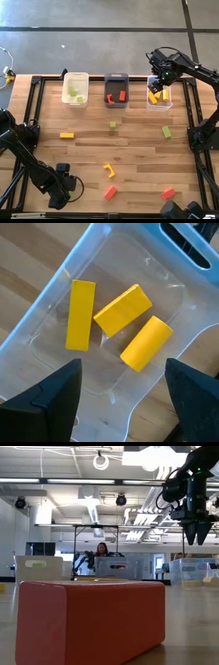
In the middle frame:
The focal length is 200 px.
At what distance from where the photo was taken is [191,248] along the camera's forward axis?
0.173 m

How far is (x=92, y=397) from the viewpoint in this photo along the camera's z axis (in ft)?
0.848

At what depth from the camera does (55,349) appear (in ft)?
0.784

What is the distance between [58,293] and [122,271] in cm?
7.7

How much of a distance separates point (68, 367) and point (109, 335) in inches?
5.16

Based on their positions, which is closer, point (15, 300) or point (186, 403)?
point (186, 403)

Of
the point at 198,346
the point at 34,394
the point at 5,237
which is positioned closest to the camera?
the point at 34,394

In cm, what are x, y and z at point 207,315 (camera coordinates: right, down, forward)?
(12.3, -2.2, 24.7)

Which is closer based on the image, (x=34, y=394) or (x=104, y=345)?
(x=34, y=394)

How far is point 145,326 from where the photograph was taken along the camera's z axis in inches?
8.76

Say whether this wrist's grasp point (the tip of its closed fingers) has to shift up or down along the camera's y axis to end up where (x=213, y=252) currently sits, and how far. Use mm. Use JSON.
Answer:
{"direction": "up", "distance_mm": 80}

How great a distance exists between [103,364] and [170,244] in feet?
0.504

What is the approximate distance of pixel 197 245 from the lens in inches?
6.07

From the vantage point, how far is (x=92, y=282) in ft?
0.680

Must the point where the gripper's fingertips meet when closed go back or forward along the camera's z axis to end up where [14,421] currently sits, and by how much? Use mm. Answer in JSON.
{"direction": "back", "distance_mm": 66}

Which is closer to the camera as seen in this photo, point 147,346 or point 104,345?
point 147,346

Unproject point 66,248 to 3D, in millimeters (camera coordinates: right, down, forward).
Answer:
(-47, -92, 215)

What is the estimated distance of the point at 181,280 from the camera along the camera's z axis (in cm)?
23.3

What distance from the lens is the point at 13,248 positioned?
209mm

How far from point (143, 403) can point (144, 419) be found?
0.081ft

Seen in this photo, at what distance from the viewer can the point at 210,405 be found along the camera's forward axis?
0.221 ft

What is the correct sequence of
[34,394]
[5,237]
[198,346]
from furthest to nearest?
[198,346] → [5,237] → [34,394]

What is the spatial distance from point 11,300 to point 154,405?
22.6 cm

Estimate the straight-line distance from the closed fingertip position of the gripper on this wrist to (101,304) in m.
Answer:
0.134

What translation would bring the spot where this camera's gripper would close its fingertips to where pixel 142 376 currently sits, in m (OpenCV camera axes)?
(0.034, 0.039, 0.149)

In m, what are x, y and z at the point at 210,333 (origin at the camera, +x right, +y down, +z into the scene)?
(0.131, 0.001, 0.255)
